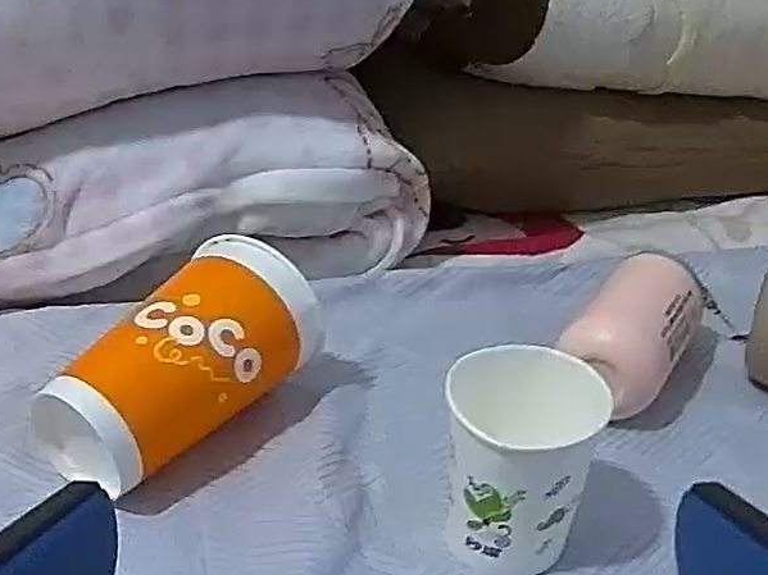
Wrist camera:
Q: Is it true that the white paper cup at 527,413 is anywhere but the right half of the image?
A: No.
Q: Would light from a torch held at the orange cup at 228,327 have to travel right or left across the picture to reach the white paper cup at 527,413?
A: Right.
